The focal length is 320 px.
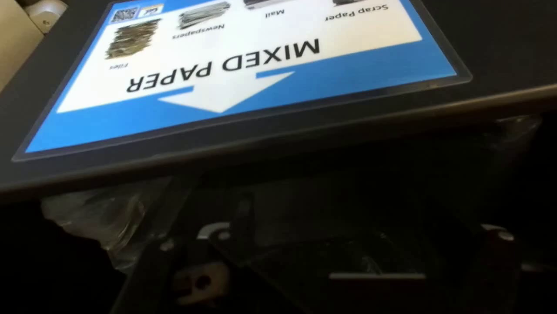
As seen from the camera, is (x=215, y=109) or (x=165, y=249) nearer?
(x=165, y=249)

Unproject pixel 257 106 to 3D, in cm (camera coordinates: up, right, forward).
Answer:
(3.2, -1.4, 19.5)

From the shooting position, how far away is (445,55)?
0.19 m

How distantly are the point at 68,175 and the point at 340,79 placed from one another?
0.18 meters

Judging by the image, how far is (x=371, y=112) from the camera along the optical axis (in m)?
0.17

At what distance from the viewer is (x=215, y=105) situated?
20.3 cm

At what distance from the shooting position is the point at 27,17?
76.2 centimetres

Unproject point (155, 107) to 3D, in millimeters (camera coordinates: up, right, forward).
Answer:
(34, -84, 214)

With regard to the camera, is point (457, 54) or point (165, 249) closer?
point (165, 249)

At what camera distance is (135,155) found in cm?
19.2

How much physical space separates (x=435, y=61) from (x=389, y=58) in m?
0.03

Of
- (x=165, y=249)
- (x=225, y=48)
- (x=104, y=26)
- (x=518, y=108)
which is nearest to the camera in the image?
(x=165, y=249)

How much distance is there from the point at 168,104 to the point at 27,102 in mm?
133

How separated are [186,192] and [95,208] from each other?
0.390 ft

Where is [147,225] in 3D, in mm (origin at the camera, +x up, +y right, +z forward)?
(-71, -141, 341)

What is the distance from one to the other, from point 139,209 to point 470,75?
30.5 centimetres

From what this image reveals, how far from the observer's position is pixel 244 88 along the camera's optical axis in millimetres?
208

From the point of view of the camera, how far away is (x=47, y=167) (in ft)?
0.66

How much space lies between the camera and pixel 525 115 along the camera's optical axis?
0.17 metres

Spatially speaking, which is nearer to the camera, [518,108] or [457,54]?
[518,108]

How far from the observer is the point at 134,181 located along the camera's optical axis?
0.20 meters

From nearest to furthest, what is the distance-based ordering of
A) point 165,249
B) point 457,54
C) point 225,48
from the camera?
point 165,249
point 457,54
point 225,48

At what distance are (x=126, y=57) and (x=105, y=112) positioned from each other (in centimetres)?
6.8
